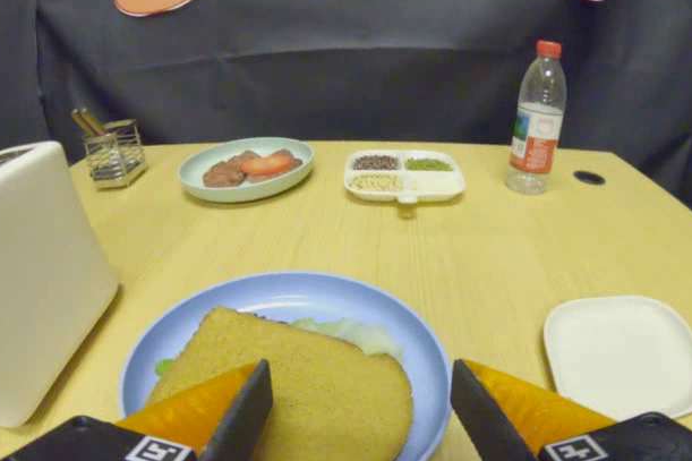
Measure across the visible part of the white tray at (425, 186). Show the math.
Real size: about 16.5 cm
Edges: (343, 176), (462, 176)
Size in pixels = 462 - 343 = 119 px
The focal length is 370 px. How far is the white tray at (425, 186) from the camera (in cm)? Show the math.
Distance from the camera = focal length * real size / size in pixels = 370 * 16.5 / 119 = 51.3 cm
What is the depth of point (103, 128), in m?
0.437
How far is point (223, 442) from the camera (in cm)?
7.7
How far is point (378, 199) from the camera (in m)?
0.455
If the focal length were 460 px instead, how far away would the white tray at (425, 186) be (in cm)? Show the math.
Distance from the camera = focal length * real size / size in pixels = 460 * 16.5 / 119 = 63.8 cm
